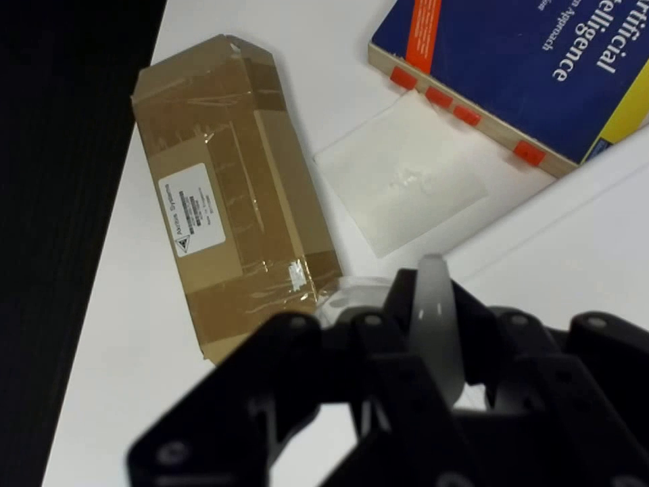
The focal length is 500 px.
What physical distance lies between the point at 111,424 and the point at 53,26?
134.2 centimetres

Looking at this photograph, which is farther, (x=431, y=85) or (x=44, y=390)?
(x=44, y=390)

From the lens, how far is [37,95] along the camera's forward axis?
1411mm

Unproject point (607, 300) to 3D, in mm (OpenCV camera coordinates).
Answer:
(196, 40, 343)

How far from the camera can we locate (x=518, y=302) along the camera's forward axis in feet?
1.152

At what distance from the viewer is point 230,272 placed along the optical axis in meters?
0.441

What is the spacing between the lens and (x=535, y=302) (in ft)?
1.146

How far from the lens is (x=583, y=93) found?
1.415 feet

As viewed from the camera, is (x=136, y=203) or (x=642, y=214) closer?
(x=642, y=214)

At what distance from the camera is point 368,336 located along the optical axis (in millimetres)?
120

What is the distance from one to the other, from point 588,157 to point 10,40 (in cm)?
159.1

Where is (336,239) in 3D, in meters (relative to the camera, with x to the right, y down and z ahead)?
(0.012, -0.004, 0.490)

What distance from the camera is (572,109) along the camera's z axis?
431 mm

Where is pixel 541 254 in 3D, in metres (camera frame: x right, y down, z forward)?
(0.154, 0.008, 0.350)

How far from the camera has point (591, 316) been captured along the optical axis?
12.5 cm

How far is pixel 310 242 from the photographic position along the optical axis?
43.9 cm

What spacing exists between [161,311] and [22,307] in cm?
109.2

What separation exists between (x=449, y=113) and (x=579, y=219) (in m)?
0.184

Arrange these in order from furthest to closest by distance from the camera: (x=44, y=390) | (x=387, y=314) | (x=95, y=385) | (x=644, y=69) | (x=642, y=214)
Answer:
(x=44, y=390) > (x=95, y=385) > (x=644, y=69) > (x=642, y=214) > (x=387, y=314)

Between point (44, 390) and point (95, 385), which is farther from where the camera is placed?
point (44, 390)

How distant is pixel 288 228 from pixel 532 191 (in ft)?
0.772

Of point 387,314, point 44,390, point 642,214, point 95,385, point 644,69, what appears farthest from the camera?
point 44,390

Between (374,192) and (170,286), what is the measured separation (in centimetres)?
22.4
